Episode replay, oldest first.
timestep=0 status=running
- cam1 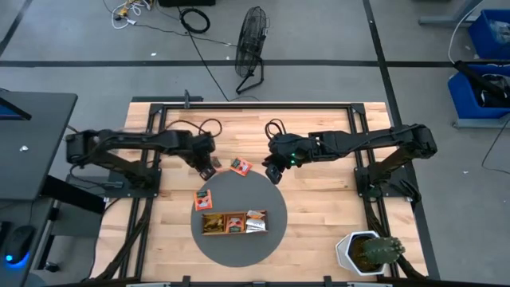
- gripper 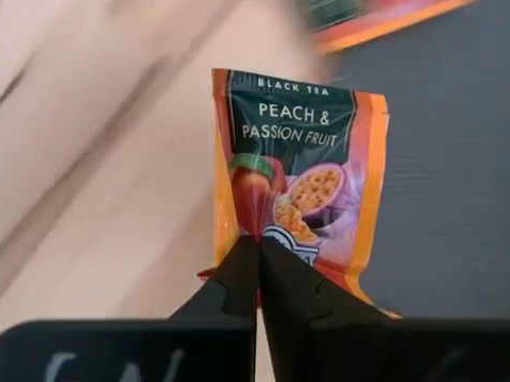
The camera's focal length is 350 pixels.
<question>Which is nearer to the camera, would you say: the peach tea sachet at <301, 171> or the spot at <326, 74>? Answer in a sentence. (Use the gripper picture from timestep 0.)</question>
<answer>Of the peach tea sachet at <301, 171> and the spot at <326, 74>, nearest the camera position is the peach tea sachet at <301, 171>.</answer>
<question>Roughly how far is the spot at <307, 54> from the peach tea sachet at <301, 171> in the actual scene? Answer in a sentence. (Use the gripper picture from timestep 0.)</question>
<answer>The real-world distance between the spot at <307, 54> and the peach tea sachet at <301, 171> is approximately 7.8 cm.</answer>
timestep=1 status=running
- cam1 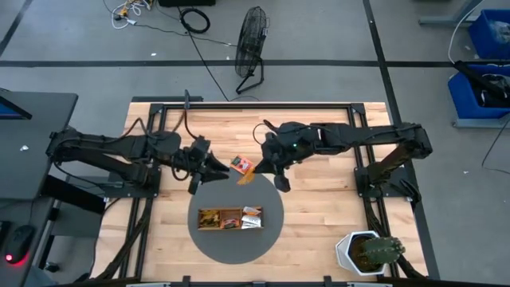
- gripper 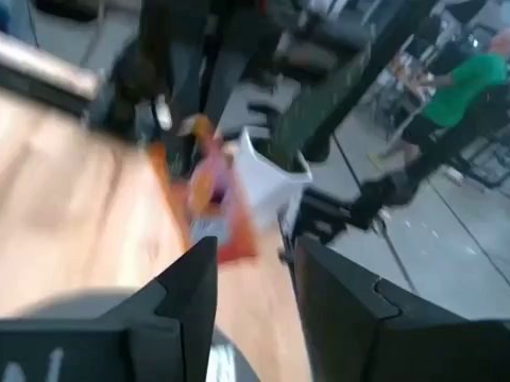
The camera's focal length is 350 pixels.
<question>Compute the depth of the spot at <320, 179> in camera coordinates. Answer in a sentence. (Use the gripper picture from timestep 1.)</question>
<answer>The scene depth at the spot at <320, 179> is 308.9 cm.</answer>
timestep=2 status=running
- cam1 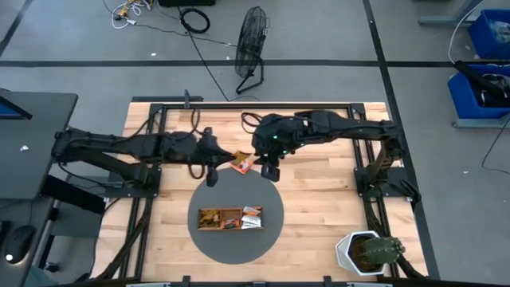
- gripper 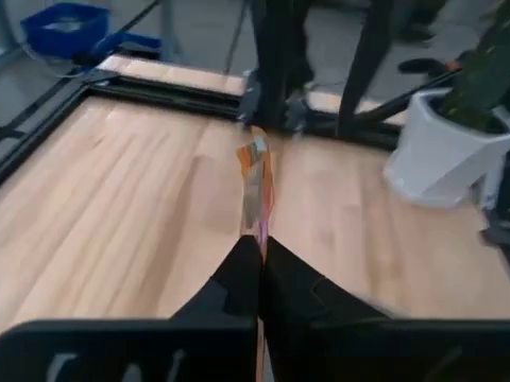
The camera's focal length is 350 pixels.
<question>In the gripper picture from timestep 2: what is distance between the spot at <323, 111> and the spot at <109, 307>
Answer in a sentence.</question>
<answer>As the crow flies, the spot at <323, 111> to the spot at <109, 307> is 52.1 cm.</answer>
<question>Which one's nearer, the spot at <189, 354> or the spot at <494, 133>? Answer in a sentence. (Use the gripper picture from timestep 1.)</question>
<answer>Comparing the spot at <189, 354> with the spot at <494, 133>, the nearer to the camera is the spot at <189, 354>.</answer>
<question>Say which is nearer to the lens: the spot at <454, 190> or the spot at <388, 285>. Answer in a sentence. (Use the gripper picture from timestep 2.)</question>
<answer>The nearer to the camera, of the spot at <454, 190> and the spot at <388, 285>, is the spot at <388, 285>.</answer>
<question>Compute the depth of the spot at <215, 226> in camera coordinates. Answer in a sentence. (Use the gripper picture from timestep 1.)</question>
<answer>The distance between the lens and the spot at <215, 226> is 15.9 cm.</answer>
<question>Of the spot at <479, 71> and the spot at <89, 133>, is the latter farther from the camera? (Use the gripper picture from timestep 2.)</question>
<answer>yep</answer>
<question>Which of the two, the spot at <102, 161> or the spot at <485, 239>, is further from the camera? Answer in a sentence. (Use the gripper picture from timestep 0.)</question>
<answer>Between the spot at <102, 161> and the spot at <485, 239>, the object deeper in the scene is the spot at <485, 239>.</answer>
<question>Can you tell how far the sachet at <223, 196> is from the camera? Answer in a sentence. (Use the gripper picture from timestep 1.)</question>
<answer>The distance from the camera to the sachet at <223, 196> is 15.8 cm.</answer>
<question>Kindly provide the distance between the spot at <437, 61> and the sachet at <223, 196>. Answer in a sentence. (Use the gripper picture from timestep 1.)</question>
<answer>Between the spot at <437, 61> and the sachet at <223, 196>, the distance is 558.4 cm.</answer>
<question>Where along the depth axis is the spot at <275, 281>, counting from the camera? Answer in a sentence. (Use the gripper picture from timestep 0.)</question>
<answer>From where the picture was taken, the spot at <275, 281> is about 7.7 cm away.</answer>
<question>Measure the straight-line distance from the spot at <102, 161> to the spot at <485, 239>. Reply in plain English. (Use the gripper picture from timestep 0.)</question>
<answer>Straight-line distance, the spot at <102, 161> to the spot at <485, 239>: 20.1 cm.</answer>
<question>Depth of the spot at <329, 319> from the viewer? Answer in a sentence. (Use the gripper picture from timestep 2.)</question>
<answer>The photo places the spot at <329, 319> at a depth of 5.8 cm.</answer>
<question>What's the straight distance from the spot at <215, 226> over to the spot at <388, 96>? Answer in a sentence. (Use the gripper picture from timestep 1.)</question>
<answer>Measured in 3D, the distance from the spot at <215, 226> to the spot at <388, 96> is 564.1 cm.</answer>
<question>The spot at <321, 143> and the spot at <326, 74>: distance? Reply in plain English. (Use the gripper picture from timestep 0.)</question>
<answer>Straight-line distance, the spot at <321, 143> to the spot at <326, 74>: 6.9 cm.</answer>
